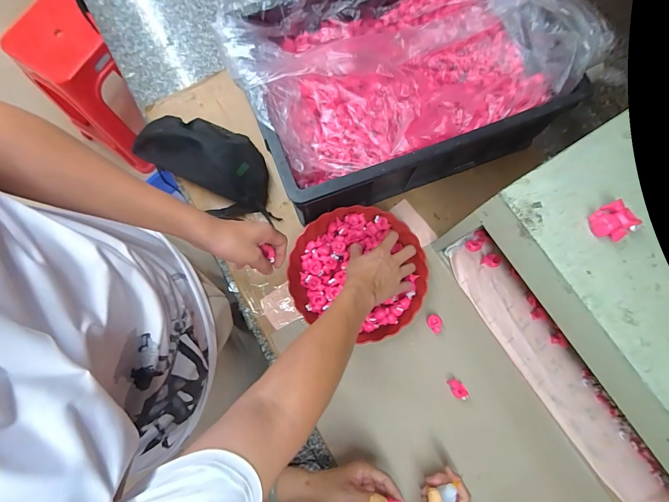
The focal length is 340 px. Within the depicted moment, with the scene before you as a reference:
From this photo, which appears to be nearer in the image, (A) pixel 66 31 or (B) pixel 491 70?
(B) pixel 491 70

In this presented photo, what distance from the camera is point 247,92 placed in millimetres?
534

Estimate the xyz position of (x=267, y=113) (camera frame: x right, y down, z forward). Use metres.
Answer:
(-0.104, -0.214, 0.524)

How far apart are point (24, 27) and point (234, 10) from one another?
0.91 metres

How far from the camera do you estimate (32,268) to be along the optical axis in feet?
0.78

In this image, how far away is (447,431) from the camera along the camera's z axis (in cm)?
57.9

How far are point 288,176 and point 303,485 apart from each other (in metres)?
0.47

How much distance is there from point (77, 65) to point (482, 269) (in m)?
1.25

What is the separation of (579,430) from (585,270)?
0.37m

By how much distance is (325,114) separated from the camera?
59.4 centimetres

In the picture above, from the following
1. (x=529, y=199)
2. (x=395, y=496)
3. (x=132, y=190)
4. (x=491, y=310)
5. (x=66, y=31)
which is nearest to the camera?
(x=132, y=190)

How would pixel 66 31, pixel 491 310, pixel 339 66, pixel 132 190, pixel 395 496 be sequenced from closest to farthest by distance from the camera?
pixel 132 190 → pixel 395 496 → pixel 339 66 → pixel 491 310 → pixel 66 31

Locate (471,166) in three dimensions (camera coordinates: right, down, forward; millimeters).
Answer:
(279, -173, 688)

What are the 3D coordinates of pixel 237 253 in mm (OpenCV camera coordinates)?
(-123, 3, 427)

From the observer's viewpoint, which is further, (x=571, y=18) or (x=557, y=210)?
(x=571, y=18)

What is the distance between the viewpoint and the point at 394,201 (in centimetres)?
67.4

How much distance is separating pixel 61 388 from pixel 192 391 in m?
0.24

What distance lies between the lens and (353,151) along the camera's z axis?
0.58 m

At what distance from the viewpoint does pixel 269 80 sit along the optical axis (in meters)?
0.53

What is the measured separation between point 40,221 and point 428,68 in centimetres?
64.8

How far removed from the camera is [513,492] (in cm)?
56.0

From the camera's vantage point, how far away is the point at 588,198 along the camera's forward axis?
38.5 cm
